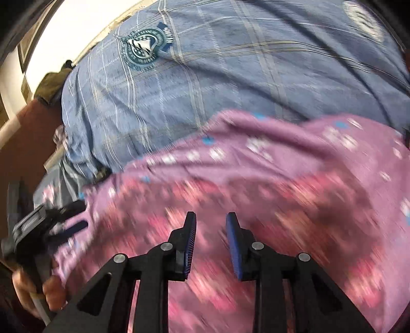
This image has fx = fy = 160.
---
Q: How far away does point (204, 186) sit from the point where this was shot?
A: 0.241 m.
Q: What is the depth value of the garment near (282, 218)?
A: 0.153 m.
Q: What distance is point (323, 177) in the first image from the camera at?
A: 0.154 m.
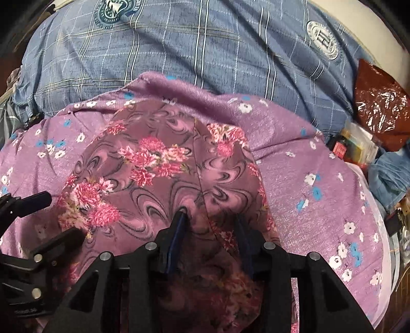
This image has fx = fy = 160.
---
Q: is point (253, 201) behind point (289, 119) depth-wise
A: No.
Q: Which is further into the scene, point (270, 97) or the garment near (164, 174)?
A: Point (270, 97).
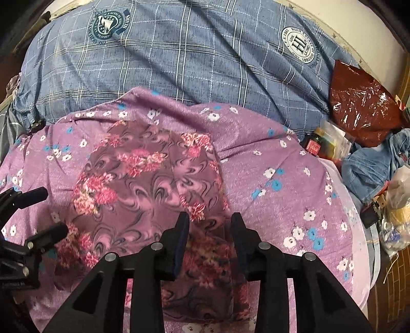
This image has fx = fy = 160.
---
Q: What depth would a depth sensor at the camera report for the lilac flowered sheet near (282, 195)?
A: 0.246 m.
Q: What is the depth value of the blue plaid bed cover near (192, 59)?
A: 0.301 m.
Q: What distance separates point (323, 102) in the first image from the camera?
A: 0.204 m.
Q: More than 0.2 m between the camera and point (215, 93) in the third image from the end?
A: Yes.
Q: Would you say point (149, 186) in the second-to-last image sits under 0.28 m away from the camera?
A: Yes.
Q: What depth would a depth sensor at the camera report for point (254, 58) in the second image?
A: 0.251 m.
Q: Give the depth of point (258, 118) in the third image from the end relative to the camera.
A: 0.213 m.
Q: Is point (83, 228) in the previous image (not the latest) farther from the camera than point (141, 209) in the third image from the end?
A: No.
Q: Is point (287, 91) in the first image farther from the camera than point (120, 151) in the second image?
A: Yes.
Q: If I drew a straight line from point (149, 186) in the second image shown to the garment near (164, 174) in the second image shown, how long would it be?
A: 0.017 m.
